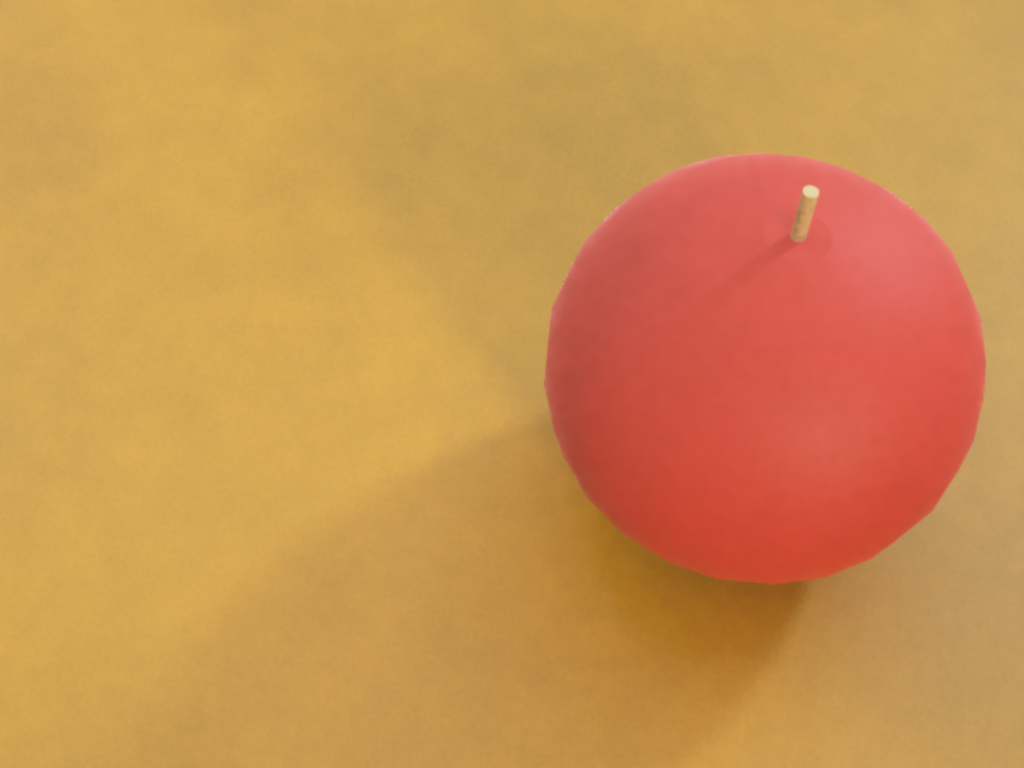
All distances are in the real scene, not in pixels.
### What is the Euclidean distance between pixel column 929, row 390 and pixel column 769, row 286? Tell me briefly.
Just about 0.030m.

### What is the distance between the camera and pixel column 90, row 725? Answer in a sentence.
Pixel column 90, row 725 sits about 0.257m away.

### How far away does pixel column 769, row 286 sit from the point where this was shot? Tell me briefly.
About 0.230m from the camera.

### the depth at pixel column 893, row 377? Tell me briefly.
Around 0.229m.

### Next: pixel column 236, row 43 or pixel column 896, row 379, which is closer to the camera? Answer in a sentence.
Pixel column 896, row 379 sits closer.

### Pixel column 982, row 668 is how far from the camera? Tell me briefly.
0.269m or so.

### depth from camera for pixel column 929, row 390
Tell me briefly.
Around 0.233m.

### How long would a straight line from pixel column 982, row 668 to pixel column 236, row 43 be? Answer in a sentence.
They're about 0.220m apart.

